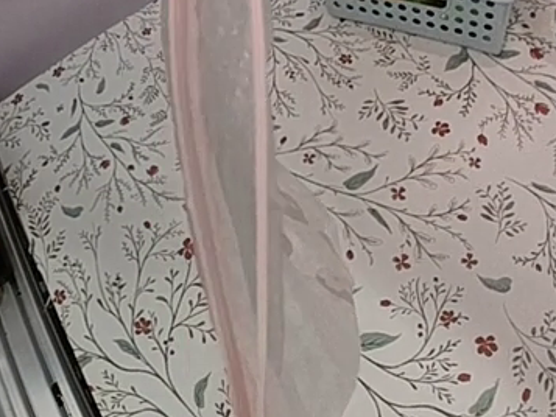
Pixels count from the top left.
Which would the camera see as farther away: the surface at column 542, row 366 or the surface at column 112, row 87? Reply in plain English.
Of the surface at column 542, row 366 and the surface at column 112, row 87, the more distant from the viewpoint is the surface at column 112, row 87.

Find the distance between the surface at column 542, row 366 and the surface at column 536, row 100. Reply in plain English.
The straight-line distance between the surface at column 542, row 366 and the surface at column 536, row 100 is 24.9 centimetres.

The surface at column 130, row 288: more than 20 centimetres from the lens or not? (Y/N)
Y

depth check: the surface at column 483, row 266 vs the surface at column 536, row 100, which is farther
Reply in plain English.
Between the surface at column 483, row 266 and the surface at column 536, row 100, the more distant from the lens is the surface at column 536, row 100.

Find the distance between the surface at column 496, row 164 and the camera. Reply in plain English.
The surface at column 496, row 164 sits 43.9 centimetres from the camera.

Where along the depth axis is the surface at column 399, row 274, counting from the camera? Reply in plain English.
The camera depth at the surface at column 399, row 274 is 40.6 centimetres.

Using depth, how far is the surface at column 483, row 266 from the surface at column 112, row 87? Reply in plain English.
Going straight from the surface at column 483, row 266 to the surface at column 112, row 87 covers 43.2 centimetres.

